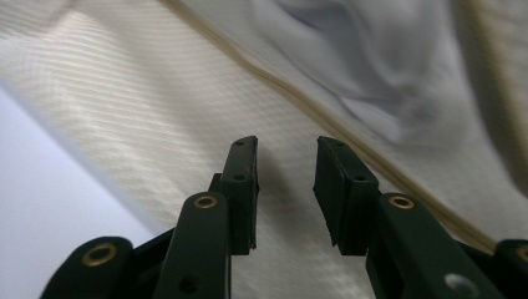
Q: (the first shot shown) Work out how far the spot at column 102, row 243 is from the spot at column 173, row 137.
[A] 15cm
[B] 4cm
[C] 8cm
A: C
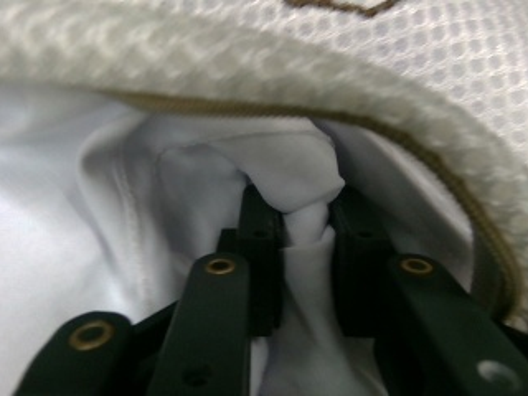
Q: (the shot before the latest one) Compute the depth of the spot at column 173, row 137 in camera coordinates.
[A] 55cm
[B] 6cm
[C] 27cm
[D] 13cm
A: D
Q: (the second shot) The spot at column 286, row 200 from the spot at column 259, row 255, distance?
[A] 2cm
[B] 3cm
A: A
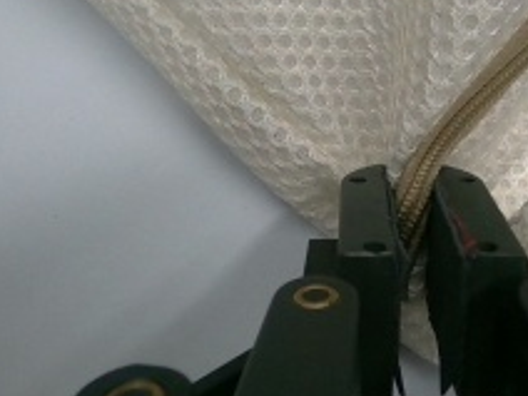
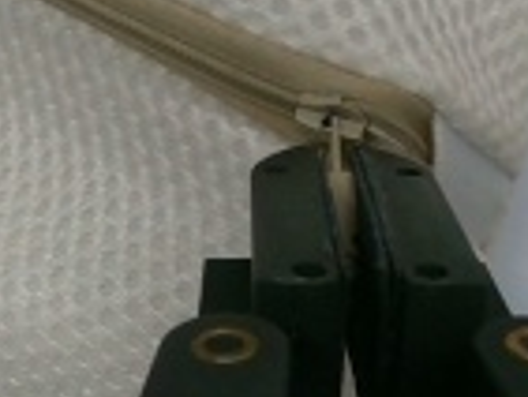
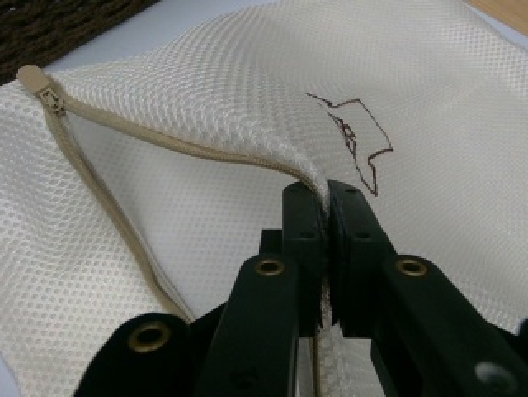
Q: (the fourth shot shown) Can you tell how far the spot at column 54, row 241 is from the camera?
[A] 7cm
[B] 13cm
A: B
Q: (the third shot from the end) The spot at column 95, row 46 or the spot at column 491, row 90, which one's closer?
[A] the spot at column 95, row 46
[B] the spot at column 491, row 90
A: B
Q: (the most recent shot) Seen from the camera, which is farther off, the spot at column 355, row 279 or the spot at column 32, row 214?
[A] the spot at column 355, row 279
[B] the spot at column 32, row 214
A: B
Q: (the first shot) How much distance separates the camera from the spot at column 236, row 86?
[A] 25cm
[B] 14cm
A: B
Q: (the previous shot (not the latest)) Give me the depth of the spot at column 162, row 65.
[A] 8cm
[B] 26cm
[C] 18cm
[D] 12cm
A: D
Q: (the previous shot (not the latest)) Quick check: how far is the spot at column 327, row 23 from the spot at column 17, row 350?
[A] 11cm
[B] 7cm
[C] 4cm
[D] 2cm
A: B
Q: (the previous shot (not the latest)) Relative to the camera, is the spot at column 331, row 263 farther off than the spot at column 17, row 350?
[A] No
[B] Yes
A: A
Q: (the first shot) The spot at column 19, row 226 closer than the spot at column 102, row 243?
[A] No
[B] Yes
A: A
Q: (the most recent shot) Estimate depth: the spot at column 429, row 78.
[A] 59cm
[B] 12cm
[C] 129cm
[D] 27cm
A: D
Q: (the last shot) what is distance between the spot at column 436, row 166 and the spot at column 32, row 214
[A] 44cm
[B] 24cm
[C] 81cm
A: B
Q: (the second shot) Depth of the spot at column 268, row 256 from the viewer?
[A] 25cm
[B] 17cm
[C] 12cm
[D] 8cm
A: D
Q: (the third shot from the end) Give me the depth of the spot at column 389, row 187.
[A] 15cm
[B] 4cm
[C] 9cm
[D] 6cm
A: C
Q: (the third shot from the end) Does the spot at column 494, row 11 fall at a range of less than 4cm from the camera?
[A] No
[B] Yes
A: A
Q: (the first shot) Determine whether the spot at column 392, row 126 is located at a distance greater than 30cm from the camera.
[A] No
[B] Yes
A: A
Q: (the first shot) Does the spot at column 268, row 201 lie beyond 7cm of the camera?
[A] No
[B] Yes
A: B
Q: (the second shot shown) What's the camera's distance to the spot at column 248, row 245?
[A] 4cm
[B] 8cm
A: B
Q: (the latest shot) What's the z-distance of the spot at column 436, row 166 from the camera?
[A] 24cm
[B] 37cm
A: A
